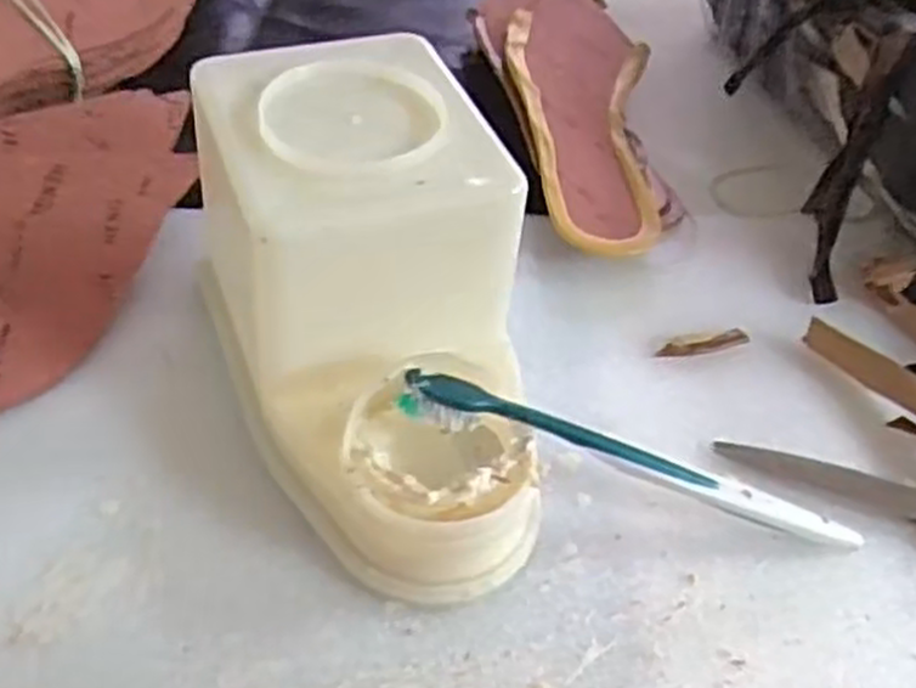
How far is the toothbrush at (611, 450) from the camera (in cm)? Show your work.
Opposite edges: (403, 380), (856, 546)
Actual size across the view ≈ 17.9 cm
Apparent size = √((856 − 403)² + (546 − 380)²) = 482 px
Focal length ≈ 950 px
Distance = focal length × actual size ÷ apparent size = 950 × 17.9 ÷ 482 = 35.3 cm
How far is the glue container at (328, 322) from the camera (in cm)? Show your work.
Opposite edges: (353, 39), (385, 595)
Actual size across the view ≈ 20.7 cm
Apparent size = √((385 − 353)² + (595 − 39)²) = 557 px
Distance = focal length × actual size ÷ apparent size = 950 × 20.7 ÷ 557 = 35.3 cm
